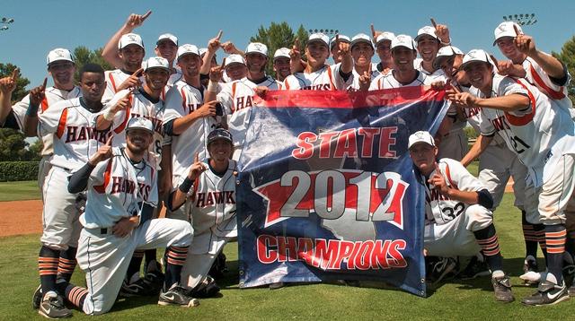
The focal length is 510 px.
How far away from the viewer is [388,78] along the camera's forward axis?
6133 mm

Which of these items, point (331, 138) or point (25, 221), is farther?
point (25, 221)

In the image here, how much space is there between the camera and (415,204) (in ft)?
17.6

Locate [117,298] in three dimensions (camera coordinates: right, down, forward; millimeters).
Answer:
(-1819, 1473, 5457)

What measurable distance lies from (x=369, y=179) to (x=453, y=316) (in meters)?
1.74

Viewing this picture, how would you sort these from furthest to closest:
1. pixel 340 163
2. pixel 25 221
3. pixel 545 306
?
pixel 25 221, pixel 340 163, pixel 545 306

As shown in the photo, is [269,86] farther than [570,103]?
Yes

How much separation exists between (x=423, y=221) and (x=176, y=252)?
260 centimetres

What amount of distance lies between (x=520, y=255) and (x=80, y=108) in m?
5.88

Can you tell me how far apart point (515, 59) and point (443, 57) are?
0.92m

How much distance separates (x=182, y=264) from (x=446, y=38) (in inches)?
181

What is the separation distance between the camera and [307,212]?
5.73 m

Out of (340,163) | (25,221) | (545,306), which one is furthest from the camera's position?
(25,221)

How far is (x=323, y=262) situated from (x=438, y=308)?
1.40 meters

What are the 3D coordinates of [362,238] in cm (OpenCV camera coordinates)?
(82, 86, 559)

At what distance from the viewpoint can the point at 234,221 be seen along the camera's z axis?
5.94 metres

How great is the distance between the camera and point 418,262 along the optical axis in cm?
524

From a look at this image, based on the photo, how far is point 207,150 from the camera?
6.05 m

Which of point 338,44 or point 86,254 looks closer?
point 86,254

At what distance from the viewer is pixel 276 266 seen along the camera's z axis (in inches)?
227

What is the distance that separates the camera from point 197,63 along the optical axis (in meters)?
6.29

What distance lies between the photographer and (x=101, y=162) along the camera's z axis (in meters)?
4.99

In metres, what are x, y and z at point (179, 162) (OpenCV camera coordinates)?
(-1.29, 0.03, 6.09)
